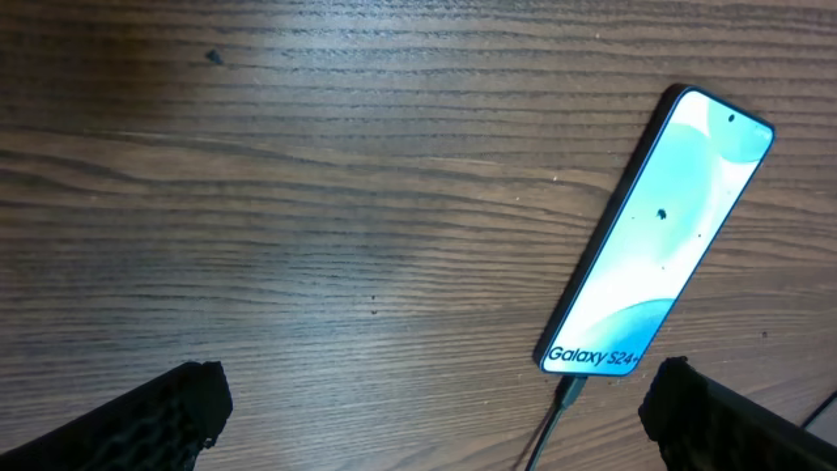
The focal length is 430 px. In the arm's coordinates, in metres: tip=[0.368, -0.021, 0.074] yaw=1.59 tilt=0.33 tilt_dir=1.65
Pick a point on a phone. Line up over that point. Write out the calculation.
Phone: pixel (704, 143)
Going straight down, the gripper lands at: (347, 237)
Error right in the picture ≈ 0.167 m
Error up in the picture ≈ 0.029 m
Picture right, in the arm's axes = (cos(yaw), sin(yaw)) = (cos(1.59), sin(1.59)) = (-0.019, 1.000)
Picture up, in the arm's axes = (-sin(yaw), cos(yaw)) = (-1.000, -0.019)
Move = error right · picture right + error up · picture up = 0.167 · (-0.019, 1.000) + 0.029 · (-1.000, -0.019) = (-0.032, 0.166) m
New position = tip + move = (0.368, -0.021) + (-0.032, 0.166) = (0.336, 0.145) m
Distance to move = √((-0.032)² + 0.166²) = 0.169 m
Lined up already (within 0.02 m)? 0.169 ≥ 0.02, so no
